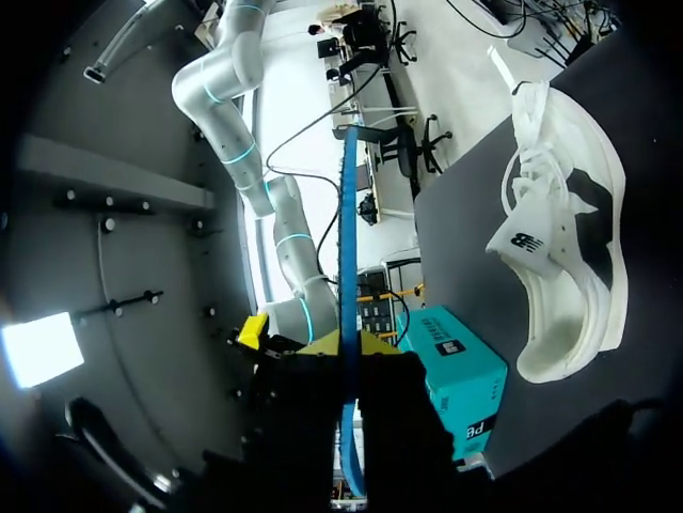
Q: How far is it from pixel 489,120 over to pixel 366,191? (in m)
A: Looks like 2.06 meters.
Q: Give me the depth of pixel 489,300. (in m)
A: About 0.38 meters.
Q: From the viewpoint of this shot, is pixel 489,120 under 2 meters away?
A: Yes.
